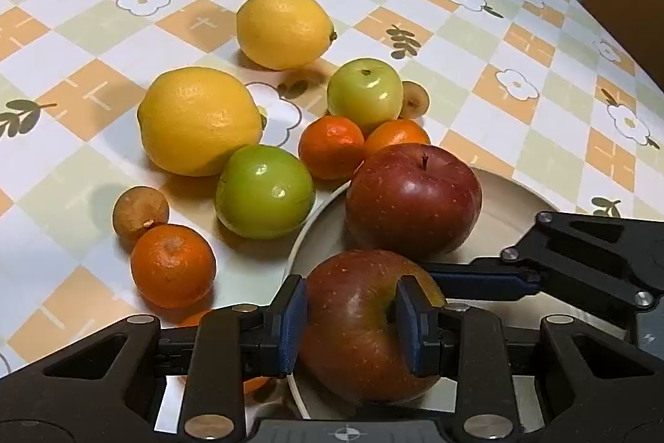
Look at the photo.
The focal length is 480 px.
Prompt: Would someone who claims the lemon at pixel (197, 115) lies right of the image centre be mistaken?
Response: yes

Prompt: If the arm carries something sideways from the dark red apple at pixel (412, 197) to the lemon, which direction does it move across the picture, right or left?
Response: left

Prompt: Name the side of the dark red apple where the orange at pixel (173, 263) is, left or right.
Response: left

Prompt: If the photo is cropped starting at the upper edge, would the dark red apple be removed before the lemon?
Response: no

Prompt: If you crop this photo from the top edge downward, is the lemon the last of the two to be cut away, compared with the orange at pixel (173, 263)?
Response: no

